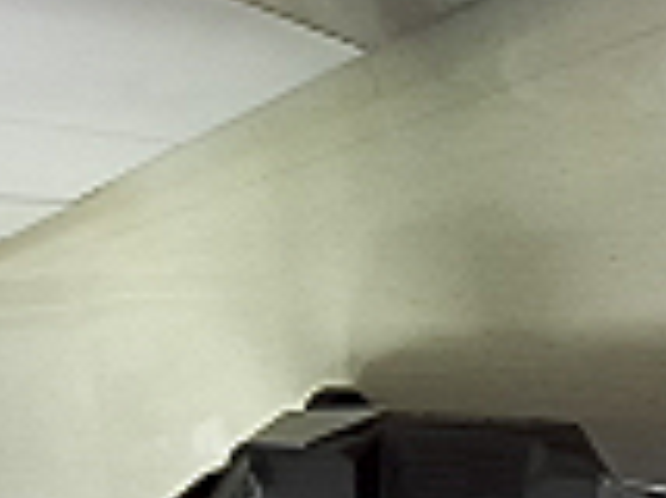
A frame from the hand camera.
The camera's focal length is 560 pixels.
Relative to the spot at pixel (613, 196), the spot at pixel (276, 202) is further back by 39.8 cm.
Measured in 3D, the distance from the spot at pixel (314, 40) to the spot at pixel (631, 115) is 44.1 cm.
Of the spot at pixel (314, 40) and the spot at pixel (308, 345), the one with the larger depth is the spot at pixel (308, 345).
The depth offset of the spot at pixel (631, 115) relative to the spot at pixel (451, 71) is -14.8 cm.
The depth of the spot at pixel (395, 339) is 91.5 cm.
